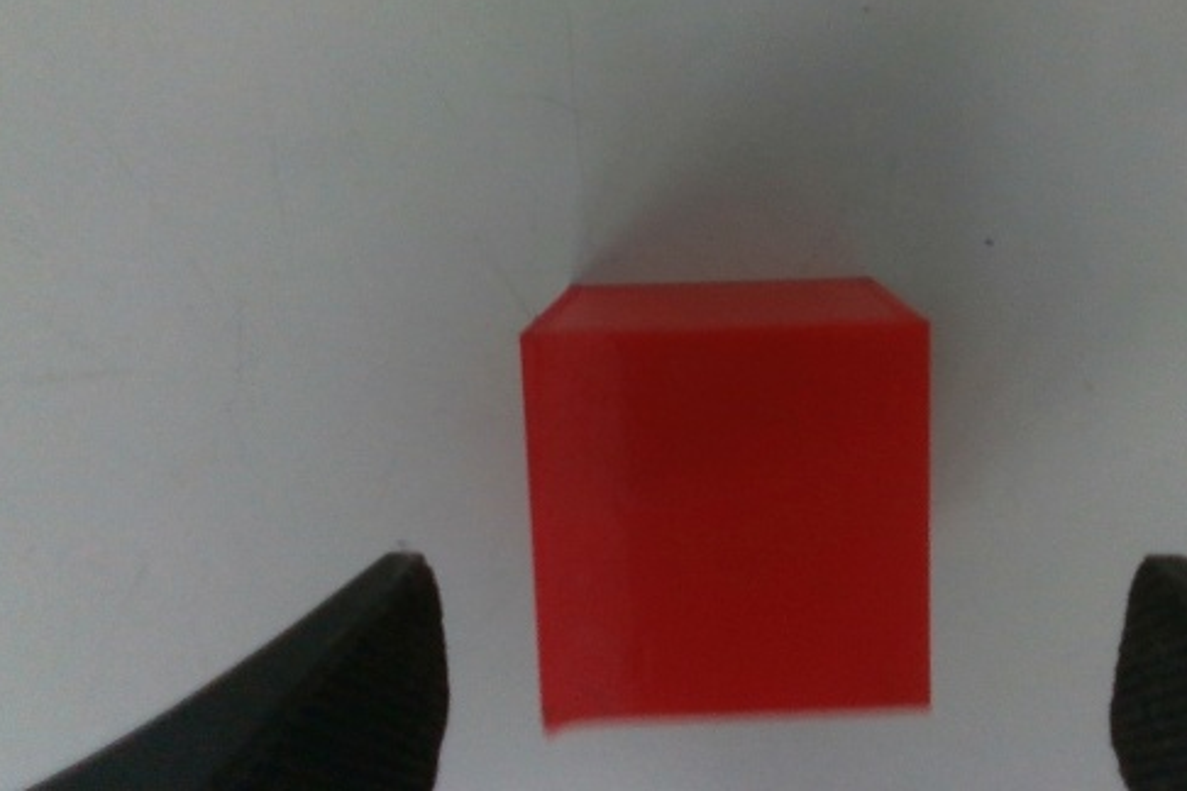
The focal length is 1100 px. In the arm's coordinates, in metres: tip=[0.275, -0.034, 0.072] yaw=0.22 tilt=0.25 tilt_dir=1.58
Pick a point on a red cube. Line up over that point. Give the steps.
Red cube: pixel (731, 499)
Spot straight below the gripper: (761, 611)
Gap right in the image ≈ -0.003 m
Gap up in the image ≈ 0.014 m
Image right, in the arm's axes = (cos(yaw), sin(yaw)) = (cos(0.22), sin(0.22)) = (0.976, 0.218)
Image up, in the arm's axes = (-sin(yaw), cos(yaw)) = (-0.218, 0.976)
Move = gap right · image right + gap up · image up = -0.003 · (0.976, 0.218) + 0.014 · (-0.218, 0.976) = (-0.006, 0.013) m
New position = tip + move = (0.275, -0.034) + (-0.006, 0.013) = (0.269, -0.021) m
Length of the move = √((-0.006)² + 0.013²) = 0.014 m
Lined up before moving (within 0.02 m)? 0.014 < 0.02, so yes
